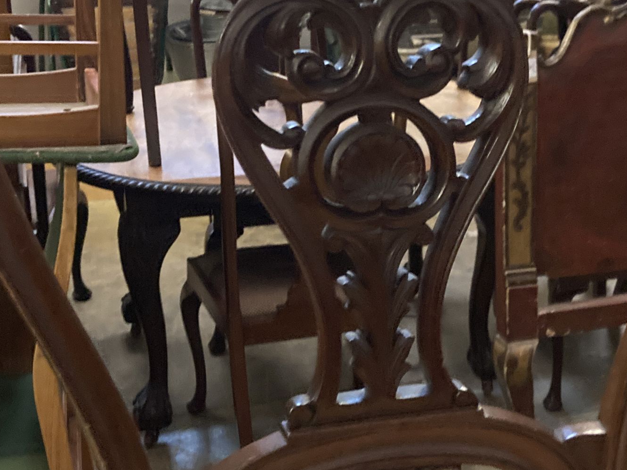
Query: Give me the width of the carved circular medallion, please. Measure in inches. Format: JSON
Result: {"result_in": 2.3}
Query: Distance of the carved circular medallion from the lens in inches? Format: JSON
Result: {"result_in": 26.5}
